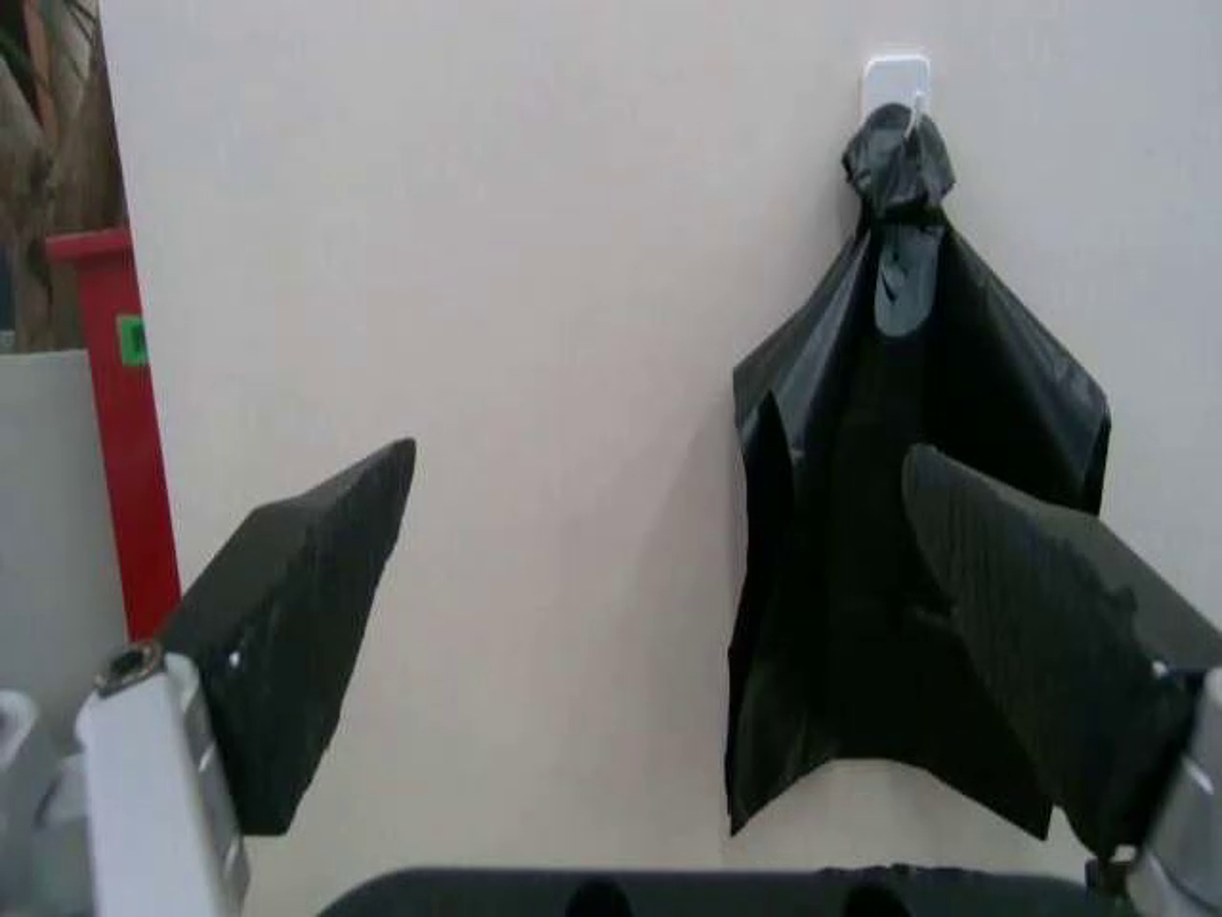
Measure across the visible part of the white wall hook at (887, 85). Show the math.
Real size ≈ 5.1 cm
Endpoints: (860, 88), (928, 83)
Size in pixels = sqrt((928 - 860)^2 + (88 - 83)^2) = 68 px
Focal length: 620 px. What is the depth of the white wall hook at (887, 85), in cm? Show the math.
Distance = focal length * real size / size in pixels = 620 * 5.1 / 68 = 46.5 cm
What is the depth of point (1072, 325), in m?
0.49
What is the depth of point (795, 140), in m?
0.47
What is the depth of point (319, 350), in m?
0.49
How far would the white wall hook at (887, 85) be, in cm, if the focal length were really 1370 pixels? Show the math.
Distance = focal length * real size / size in pixels = 1370 * 5.1 / 68 = 102.7 cm
